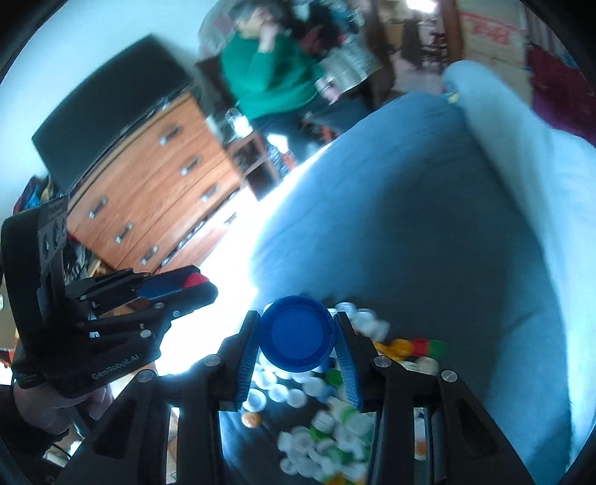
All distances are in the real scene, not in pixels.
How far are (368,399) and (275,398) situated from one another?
335mm

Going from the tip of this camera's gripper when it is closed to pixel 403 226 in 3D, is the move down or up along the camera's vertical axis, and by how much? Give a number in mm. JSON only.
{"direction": "up", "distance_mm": 101}

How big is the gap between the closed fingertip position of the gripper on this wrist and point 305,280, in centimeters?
32.0

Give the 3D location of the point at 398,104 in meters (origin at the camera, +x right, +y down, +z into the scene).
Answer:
(0.436, -0.626, 0.721)

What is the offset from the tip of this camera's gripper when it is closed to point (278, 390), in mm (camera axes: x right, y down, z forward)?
(-25, 188, 208)

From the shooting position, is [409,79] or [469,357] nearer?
[469,357]

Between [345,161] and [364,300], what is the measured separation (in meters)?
0.41

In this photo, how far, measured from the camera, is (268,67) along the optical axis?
2.389ft

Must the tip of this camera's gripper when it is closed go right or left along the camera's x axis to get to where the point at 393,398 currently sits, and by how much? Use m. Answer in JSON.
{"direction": "right", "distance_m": 0.030}

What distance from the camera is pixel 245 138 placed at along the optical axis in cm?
108.0

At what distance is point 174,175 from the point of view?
904 mm

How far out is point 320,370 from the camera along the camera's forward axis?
0.34m

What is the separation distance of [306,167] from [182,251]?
801mm

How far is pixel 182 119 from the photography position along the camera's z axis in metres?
0.79

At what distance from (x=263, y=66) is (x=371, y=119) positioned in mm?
512

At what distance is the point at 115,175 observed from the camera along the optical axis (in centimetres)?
70.1

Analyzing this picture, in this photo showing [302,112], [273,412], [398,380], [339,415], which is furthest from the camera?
[302,112]

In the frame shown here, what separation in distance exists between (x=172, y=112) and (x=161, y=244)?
2.084 feet

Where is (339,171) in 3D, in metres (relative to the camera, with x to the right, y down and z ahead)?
(0.126, -0.231, 0.589)

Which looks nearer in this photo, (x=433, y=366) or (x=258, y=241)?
(x=433, y=366)

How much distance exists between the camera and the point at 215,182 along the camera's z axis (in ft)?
3.52

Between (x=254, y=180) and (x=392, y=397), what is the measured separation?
1407mm

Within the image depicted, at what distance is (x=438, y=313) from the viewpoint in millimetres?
337

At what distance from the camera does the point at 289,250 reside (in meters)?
0.50

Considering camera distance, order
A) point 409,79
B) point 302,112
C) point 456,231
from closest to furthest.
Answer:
1. point 456,231
2. point 302,112
3. point 409,79

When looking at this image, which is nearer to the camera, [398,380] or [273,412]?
[398,380]

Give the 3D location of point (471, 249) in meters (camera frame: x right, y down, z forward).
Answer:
(0.369, -0.015, 0.370)
